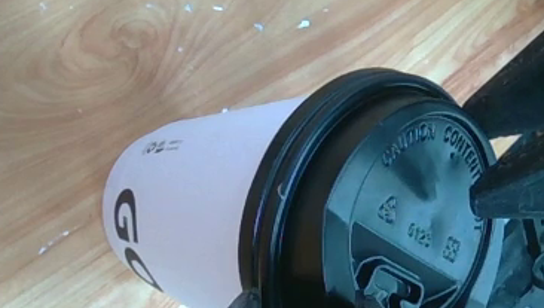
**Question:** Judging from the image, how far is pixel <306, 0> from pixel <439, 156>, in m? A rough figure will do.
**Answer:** 0.15 m

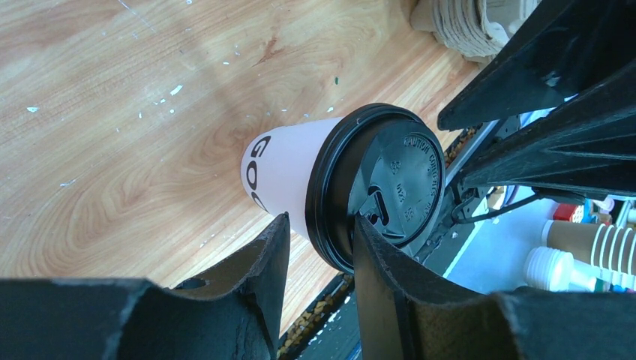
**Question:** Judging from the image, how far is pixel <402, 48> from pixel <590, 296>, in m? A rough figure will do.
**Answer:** 0.33 m

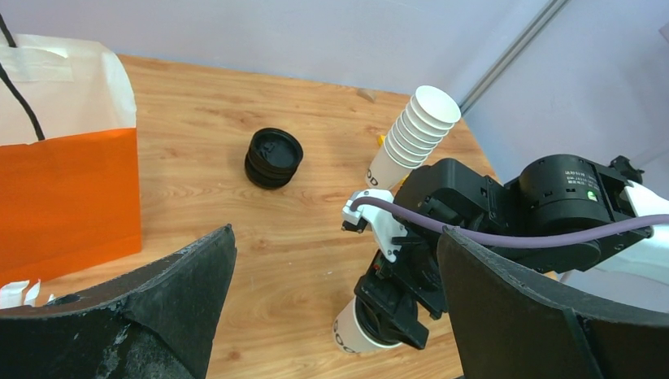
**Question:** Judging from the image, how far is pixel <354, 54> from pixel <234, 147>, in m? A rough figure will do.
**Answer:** 0.39 m

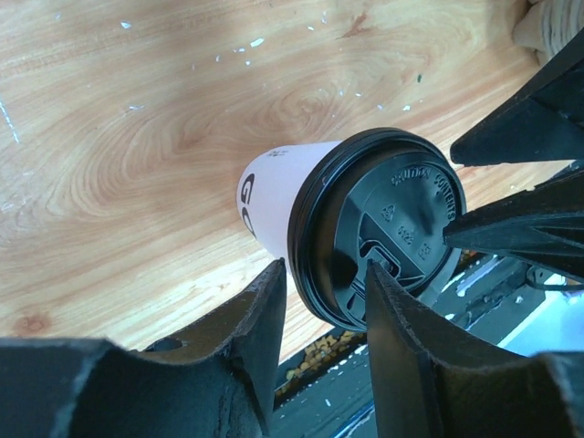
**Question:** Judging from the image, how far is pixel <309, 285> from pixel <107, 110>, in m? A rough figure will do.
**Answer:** 0.14 m

